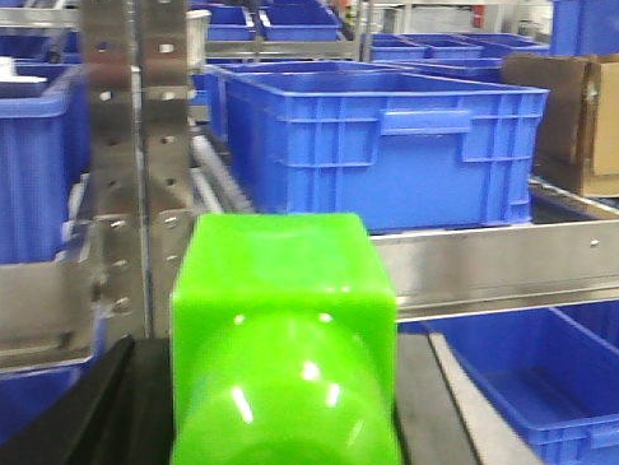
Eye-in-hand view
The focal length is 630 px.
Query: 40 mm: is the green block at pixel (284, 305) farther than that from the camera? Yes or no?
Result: Yes
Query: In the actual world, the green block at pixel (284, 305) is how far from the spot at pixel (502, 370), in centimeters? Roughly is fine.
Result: 135 cm
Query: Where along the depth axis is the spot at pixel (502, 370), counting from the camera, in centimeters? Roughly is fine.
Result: 135 cm
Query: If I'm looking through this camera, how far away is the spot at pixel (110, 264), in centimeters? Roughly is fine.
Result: 63 cm
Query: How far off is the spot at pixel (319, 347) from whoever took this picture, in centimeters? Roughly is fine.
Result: 9 cm
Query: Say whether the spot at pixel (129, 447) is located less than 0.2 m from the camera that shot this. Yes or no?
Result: Yes
